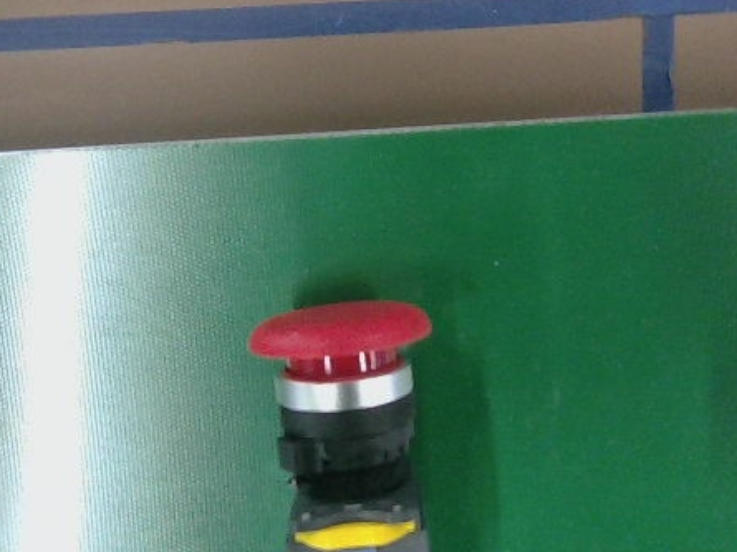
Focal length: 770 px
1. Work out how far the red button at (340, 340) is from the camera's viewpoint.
Somewhere near 16.4 centimeters.
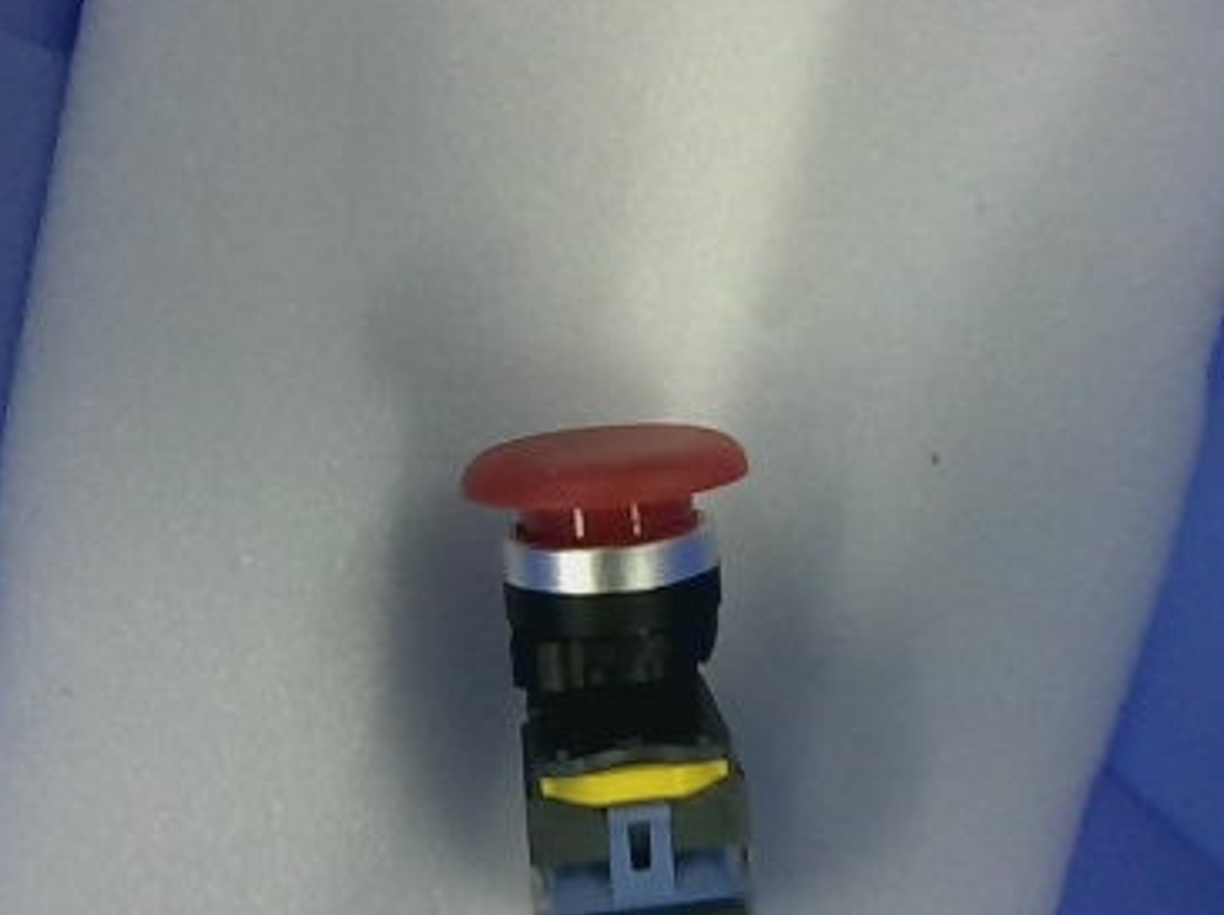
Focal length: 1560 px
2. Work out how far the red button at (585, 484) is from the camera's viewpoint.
Somewhere near 20.7 centimeters.
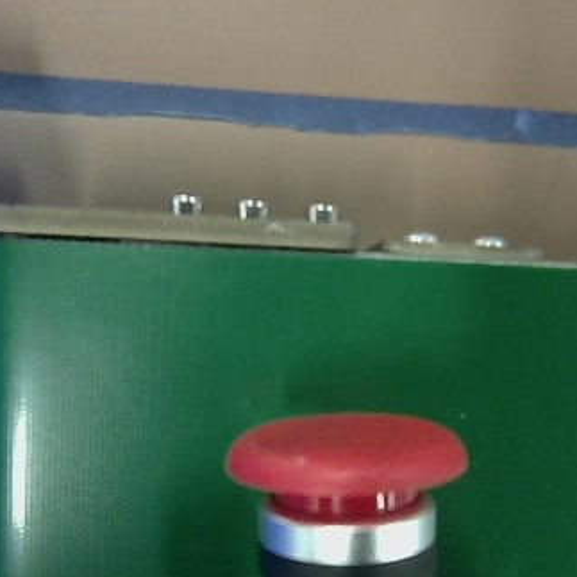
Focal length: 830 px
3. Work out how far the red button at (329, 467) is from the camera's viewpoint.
Somewhere near 13.4 centimeters.
